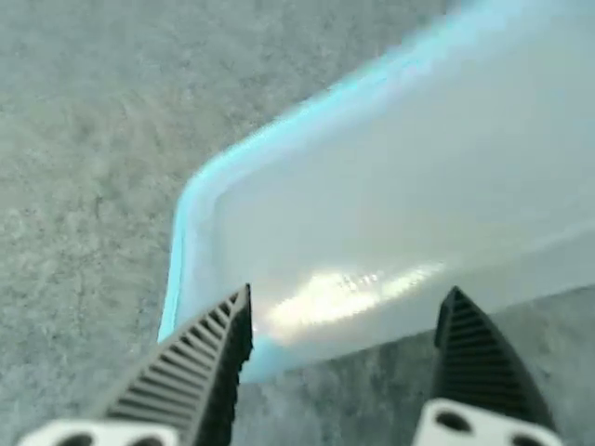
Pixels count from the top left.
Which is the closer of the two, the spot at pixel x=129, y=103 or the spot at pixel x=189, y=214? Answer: The spot at pixel x=189, y=214
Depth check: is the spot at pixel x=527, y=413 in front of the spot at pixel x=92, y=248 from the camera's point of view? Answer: Yep
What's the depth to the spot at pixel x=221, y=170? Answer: 226mm
